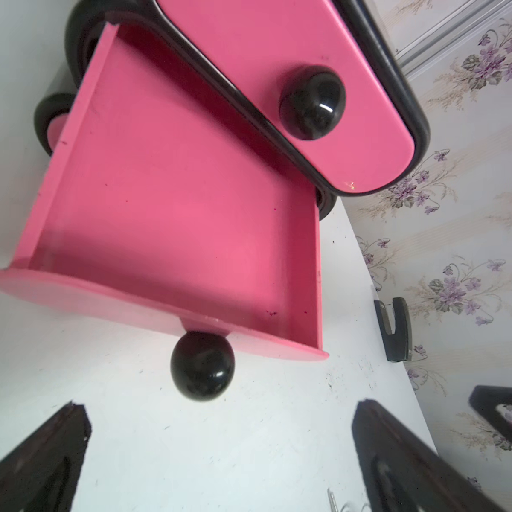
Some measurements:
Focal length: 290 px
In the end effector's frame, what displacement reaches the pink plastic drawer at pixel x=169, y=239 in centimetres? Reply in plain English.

2.9cm to the left, 2.3cm up and 8.1cm forward in the gripper frame.

